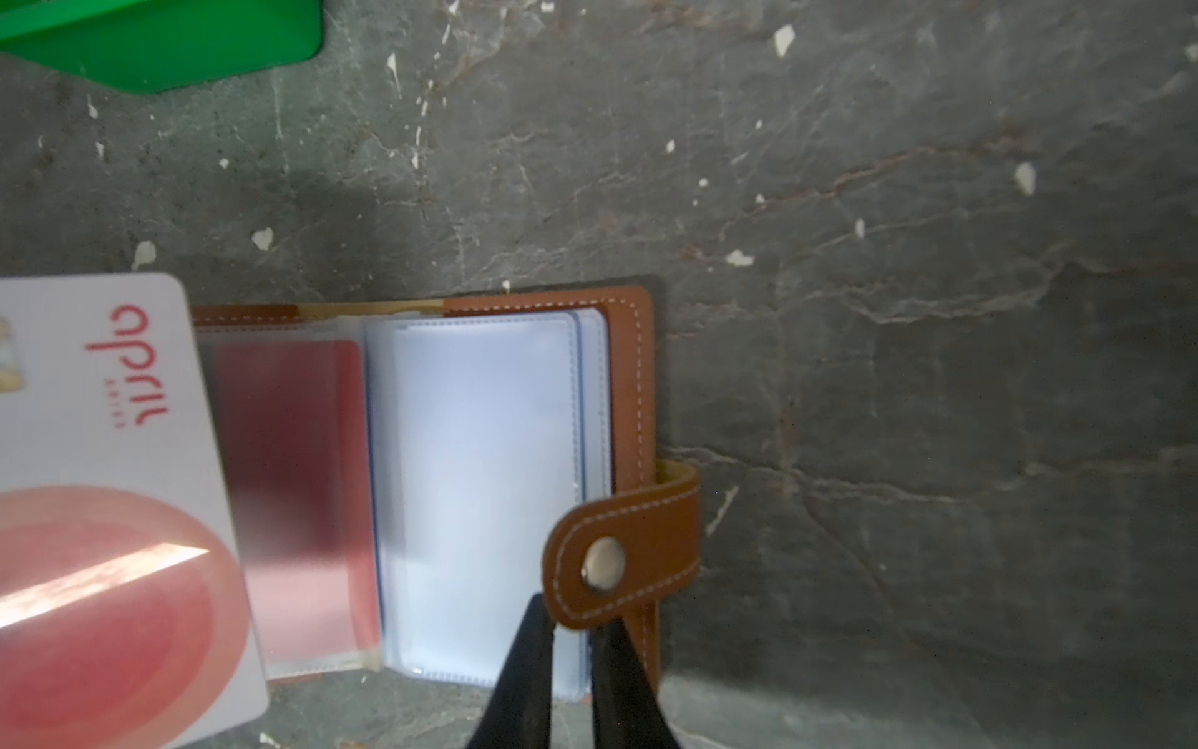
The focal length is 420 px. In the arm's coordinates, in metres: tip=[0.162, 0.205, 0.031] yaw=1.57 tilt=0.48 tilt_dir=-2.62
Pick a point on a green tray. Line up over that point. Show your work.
Green tray: pixel (135, 45)
Where the gripper would land: (590, 564)
Gap right in the image ≈ -0.119 m
Gap up in the image ≈ 0.132 m
Image right, in the arm's axes = (cos(yaw), sin(yaw)) = (cos(1.57), sin(1.57)) = (0.001, 1.000)
Image up, in the arm's axes = (-sin(yaw), cos(yaw)) = (-1.000, 0.001)
Move = gap right × image right + gap up × image up = -0.119 × (0.001, 1.000) + 0.132 × (-1.000, 0.001) = (-0.132, -0.119) m
Goal = tip + move = (0.162, 0.205) + (-0.132, -0.119) = (0.030, 0.086) m
Distance to move = √((-0.132)² + (-0.119)²) = 0.178 m
Lined up before the move (within 0.02 m)? 0.178 ≥ 0.02, so no
